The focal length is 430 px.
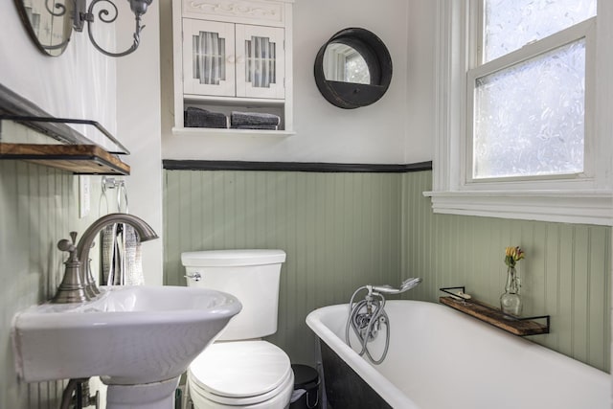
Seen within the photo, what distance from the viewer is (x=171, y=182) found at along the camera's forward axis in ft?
7.50

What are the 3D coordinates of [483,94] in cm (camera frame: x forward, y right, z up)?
(208, 86, 53)

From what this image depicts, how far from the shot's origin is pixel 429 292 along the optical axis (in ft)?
7.90

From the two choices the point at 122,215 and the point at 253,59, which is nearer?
the point at 122,215

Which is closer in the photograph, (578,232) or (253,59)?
(578,232)

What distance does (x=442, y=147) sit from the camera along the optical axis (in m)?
2.23

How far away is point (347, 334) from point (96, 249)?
1151 mm

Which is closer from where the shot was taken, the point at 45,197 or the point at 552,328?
the point at 45,197

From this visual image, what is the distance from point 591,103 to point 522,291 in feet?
2.52

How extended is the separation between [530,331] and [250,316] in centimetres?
124

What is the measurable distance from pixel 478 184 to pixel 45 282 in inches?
72.0

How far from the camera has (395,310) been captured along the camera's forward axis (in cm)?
222

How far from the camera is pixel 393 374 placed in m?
2.10

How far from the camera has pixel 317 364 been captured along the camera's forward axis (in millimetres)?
2377

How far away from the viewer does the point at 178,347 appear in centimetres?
86

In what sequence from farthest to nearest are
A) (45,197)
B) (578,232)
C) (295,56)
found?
(295,56)
(578,232)
(45,197)

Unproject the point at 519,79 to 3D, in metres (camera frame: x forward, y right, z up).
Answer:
(1.87, 0.93, 0.54)

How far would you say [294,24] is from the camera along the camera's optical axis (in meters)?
2.44

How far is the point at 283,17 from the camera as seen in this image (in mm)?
2223

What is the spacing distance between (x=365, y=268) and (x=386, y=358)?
0.61m

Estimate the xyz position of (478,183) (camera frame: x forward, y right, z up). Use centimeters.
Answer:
(209, 83, 10)

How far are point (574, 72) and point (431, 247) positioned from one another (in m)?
1.11

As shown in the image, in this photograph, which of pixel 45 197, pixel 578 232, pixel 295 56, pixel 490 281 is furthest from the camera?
pixel 295 56
